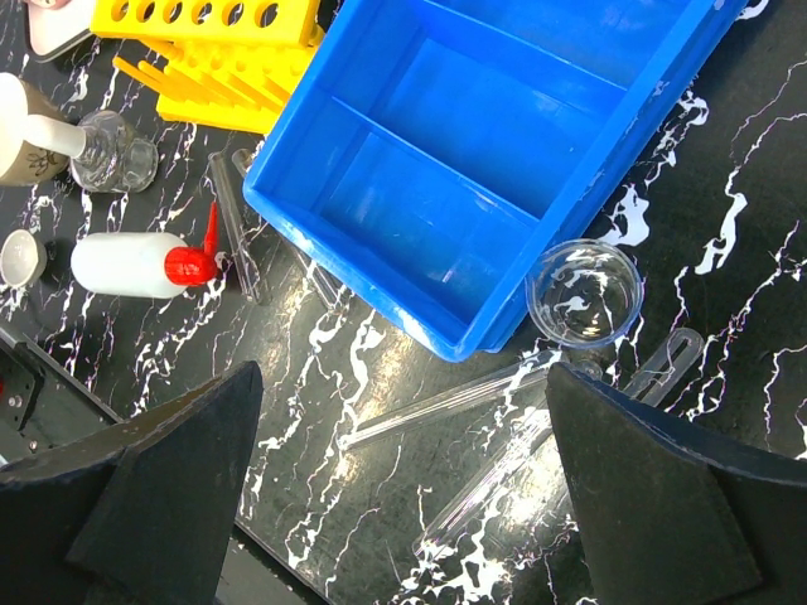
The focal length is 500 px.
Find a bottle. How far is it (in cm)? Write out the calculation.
Location: (110, 156)
Edges: (72, 169), (117, 114)
Apparent span = √((117 − 72)² + (169 − 114)²) = 71 px
True span ≈ 6.9 cm
Distance from the camera = focal length × true span / apparent span = 500 × 6.9 / 71 = 48.6 cm
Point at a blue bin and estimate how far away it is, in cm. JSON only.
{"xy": [455, 138], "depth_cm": 36.2}
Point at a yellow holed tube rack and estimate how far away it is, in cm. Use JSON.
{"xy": [233, 87], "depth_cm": 36.3}
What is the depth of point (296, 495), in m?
0.402
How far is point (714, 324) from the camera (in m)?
0.292
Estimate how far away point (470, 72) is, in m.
0.360
